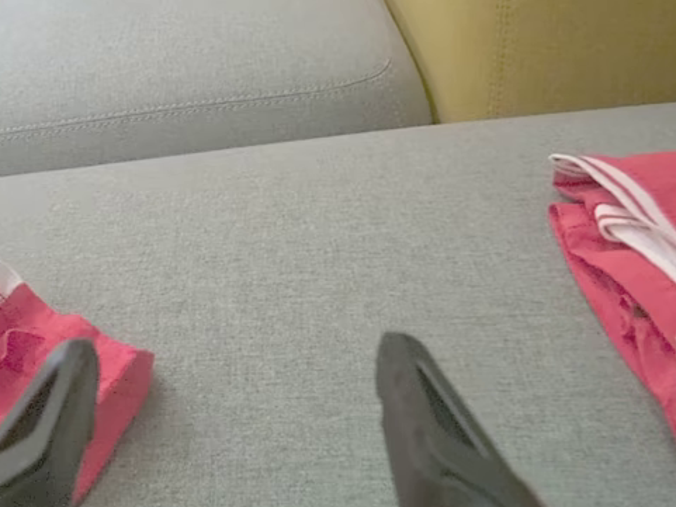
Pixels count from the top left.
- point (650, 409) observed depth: 9.8 in
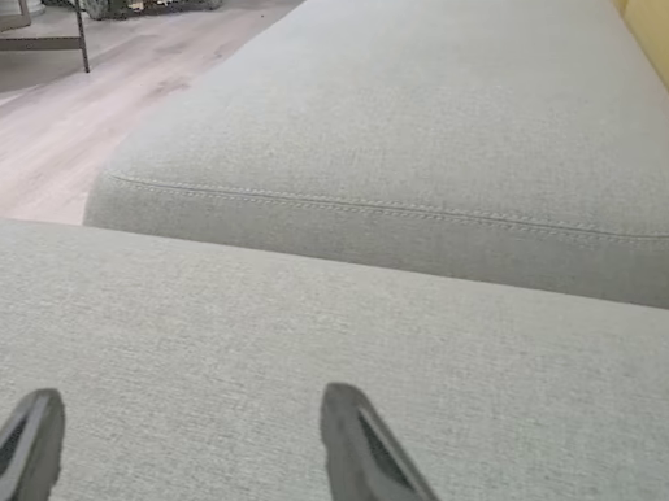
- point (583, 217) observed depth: 21.3 in
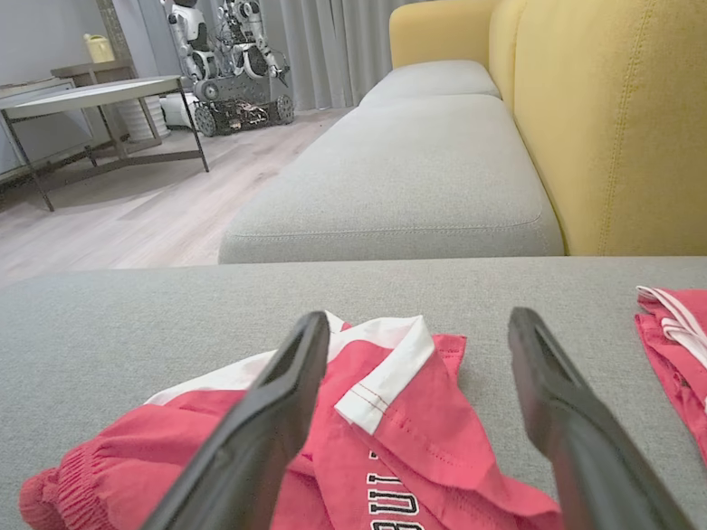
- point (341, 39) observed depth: 144.2 in
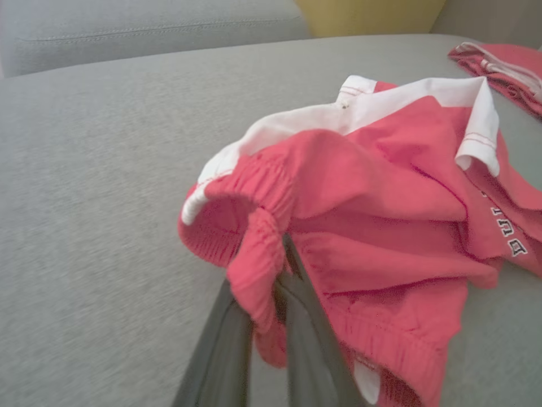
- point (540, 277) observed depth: 7.7 in
